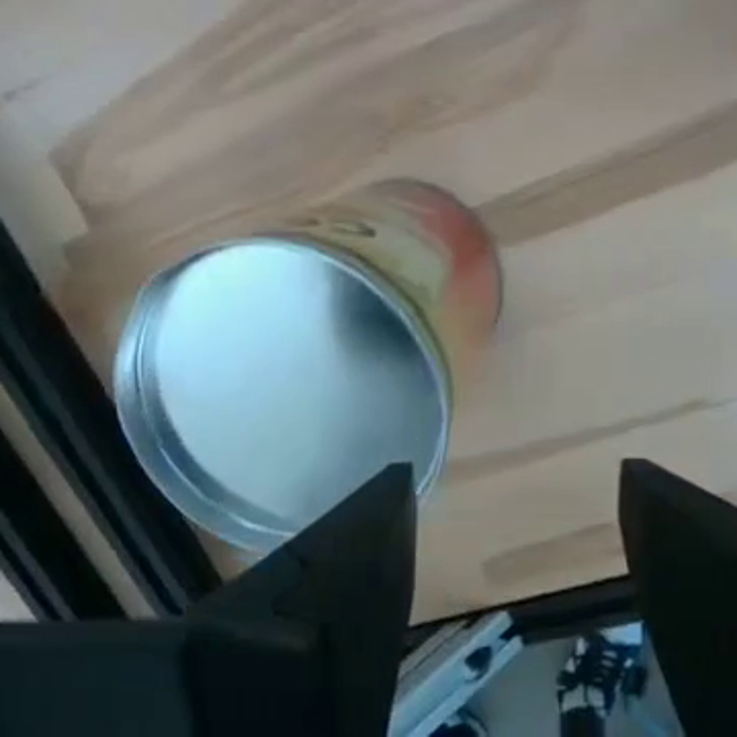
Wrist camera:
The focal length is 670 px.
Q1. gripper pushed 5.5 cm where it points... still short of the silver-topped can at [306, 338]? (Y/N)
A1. N

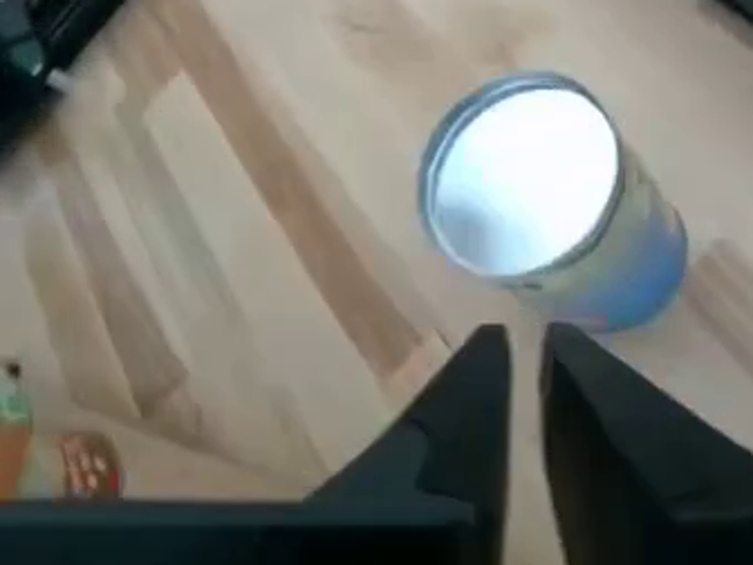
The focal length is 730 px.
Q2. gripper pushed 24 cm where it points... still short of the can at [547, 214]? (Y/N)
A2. N

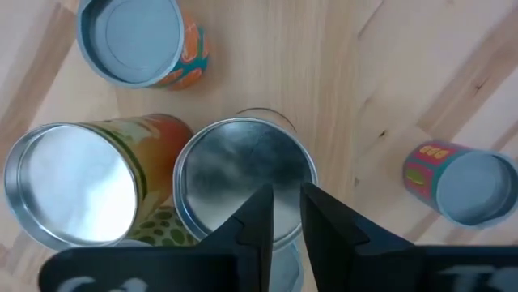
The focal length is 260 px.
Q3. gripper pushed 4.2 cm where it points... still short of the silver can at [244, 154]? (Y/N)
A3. N

